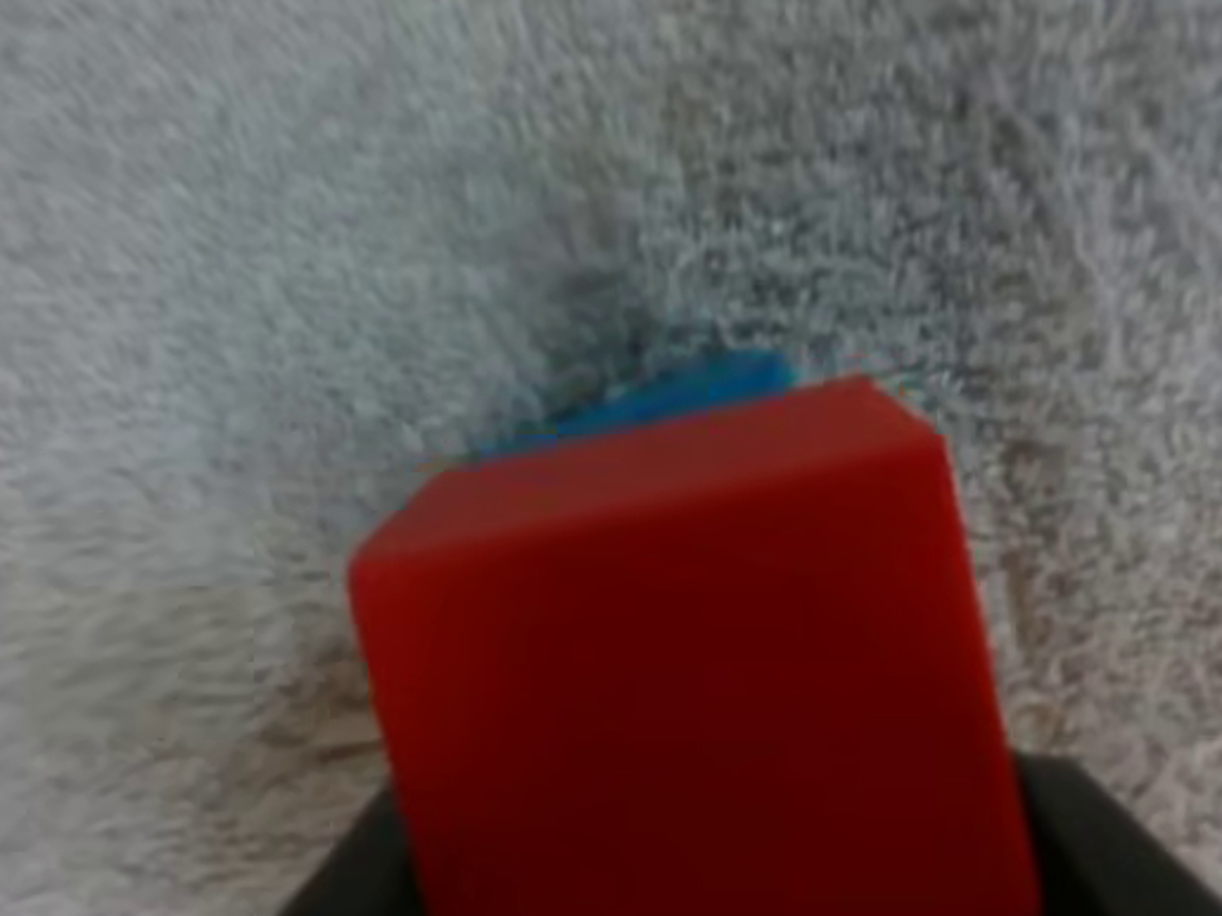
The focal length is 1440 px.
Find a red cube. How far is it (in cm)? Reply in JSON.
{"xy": [694, 679], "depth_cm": 8.6}
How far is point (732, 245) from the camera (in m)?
0.149
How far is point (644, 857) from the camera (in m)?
0.087
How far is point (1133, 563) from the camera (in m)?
0.154
